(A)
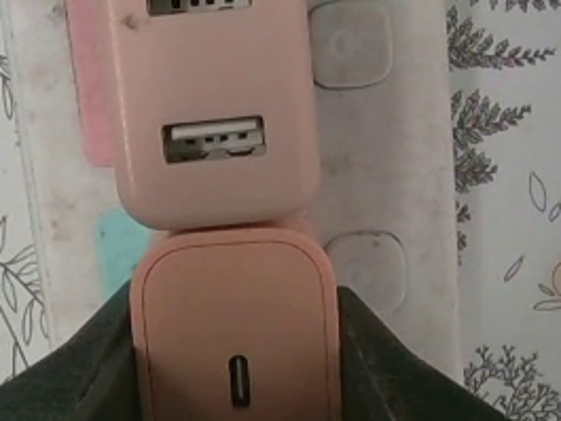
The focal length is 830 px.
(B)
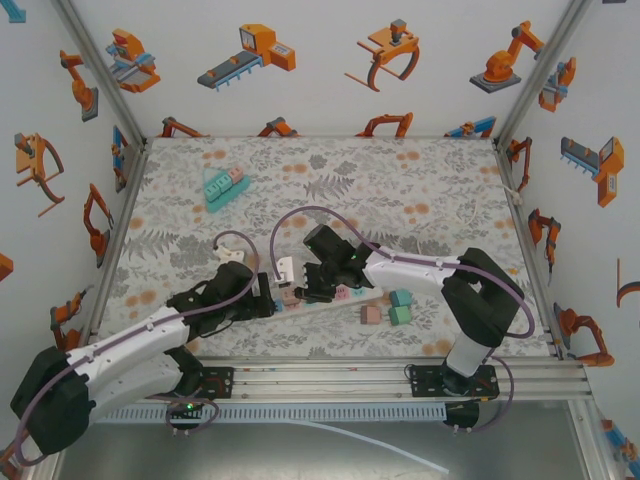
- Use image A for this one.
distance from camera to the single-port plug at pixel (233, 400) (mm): 114
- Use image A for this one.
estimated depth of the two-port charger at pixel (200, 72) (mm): 100
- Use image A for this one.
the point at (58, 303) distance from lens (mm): 151
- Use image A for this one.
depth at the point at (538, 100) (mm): 183
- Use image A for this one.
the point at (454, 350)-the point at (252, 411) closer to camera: point at (252, 411)
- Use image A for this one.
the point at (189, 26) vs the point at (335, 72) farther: point at (335, 72)
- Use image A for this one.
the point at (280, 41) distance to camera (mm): 101
